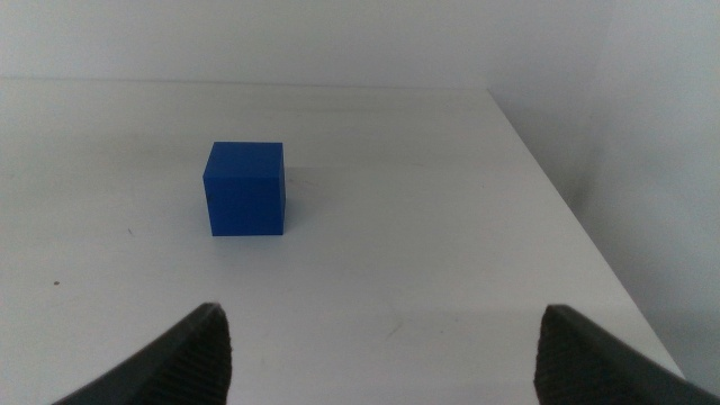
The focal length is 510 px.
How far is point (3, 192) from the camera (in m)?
0.410
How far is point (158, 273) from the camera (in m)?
0.344
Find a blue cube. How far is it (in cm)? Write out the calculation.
Location: (243, 188)
Endpoints: (244, 142), (244, 235)
Span in the image = 235 - 142 = 93 px
Actual span ≈ 7.1 cm
Depth = focal length × actual span / span in the image = 510 × 7.1 / 93 = 38.9 cm
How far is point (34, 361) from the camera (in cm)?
28.0
